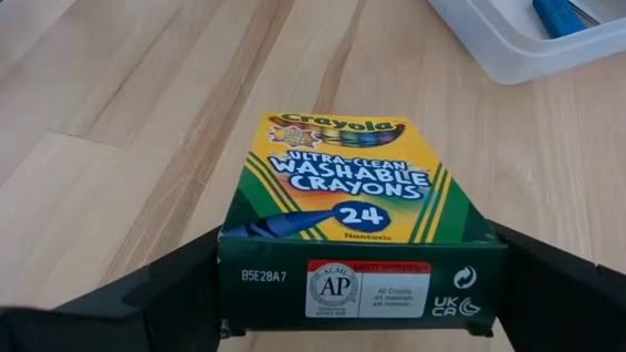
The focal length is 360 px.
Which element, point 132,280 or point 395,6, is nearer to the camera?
point 132,280

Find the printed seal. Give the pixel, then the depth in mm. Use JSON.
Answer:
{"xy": [334, 287], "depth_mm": 84}

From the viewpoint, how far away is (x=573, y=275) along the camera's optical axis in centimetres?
6.8

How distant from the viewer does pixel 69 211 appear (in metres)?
0.167

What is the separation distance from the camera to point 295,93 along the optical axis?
0.204 metres

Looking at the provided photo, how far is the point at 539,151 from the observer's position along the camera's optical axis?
19.0cm

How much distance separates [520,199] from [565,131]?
5.8 centimetres

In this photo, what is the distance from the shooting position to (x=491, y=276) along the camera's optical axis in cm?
8.6

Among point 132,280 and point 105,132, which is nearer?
point 132,280

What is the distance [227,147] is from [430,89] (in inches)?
4.81

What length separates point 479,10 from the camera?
0.656ft

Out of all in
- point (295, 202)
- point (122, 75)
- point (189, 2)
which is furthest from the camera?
point (189, 2)

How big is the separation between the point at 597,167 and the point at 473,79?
3.23 inches

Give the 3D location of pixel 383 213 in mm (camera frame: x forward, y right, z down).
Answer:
(95, 19, 10)

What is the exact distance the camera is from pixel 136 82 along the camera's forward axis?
206 millimetres

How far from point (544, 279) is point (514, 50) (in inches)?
6.09

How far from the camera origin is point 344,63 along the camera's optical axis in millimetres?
217

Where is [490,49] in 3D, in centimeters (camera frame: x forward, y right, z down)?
(19.9, 10.1, -7.2)
